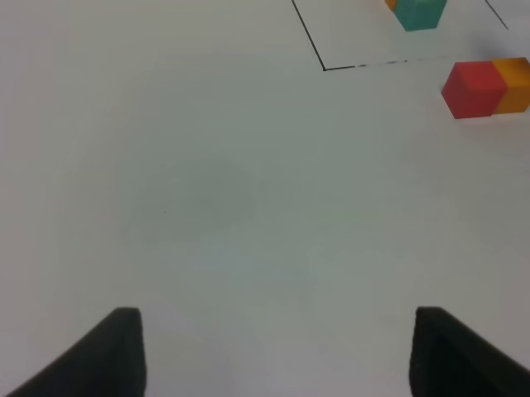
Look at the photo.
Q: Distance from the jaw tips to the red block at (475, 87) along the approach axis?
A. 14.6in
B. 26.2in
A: A
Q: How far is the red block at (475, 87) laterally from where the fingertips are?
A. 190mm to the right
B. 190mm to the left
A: A
